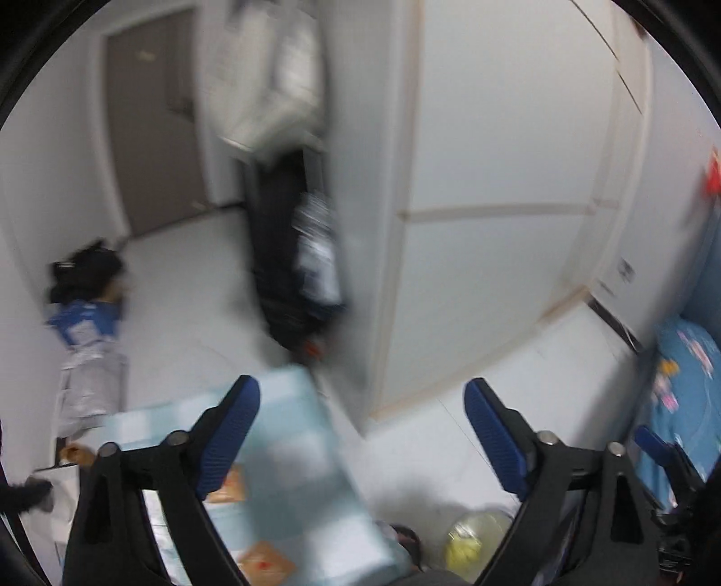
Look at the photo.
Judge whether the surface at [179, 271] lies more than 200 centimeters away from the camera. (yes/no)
no
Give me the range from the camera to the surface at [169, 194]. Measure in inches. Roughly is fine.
About 70 inches from the camera.
